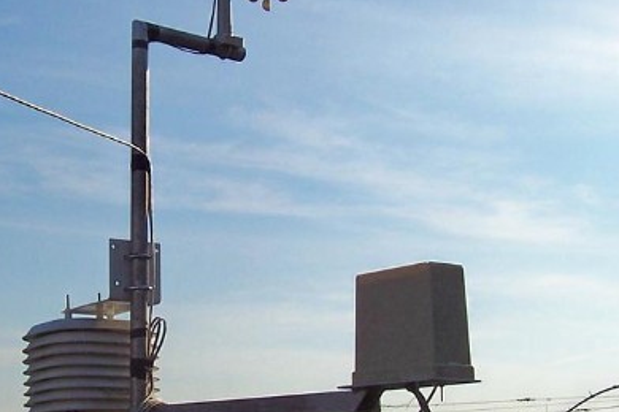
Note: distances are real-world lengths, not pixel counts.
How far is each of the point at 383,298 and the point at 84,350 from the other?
105 centimetres

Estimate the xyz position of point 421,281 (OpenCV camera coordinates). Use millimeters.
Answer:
(319, 216, 3499)

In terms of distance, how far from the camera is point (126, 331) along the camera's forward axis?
4031mm

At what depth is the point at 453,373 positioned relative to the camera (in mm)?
3406

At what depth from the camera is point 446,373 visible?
11.1 ft

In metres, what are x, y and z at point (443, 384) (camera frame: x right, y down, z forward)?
(0.38, 0.50, 3.44)

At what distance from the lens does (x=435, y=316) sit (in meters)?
3.45

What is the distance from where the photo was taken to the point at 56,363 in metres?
3.98

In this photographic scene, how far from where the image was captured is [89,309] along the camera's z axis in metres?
4.12

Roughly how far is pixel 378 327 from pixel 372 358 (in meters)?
0.09

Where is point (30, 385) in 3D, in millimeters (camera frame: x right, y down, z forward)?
(-949, 614, 4065)

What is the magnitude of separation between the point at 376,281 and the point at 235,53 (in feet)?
3.50

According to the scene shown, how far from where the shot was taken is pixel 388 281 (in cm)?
361

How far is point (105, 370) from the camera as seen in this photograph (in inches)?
157

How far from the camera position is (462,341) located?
3487 mm
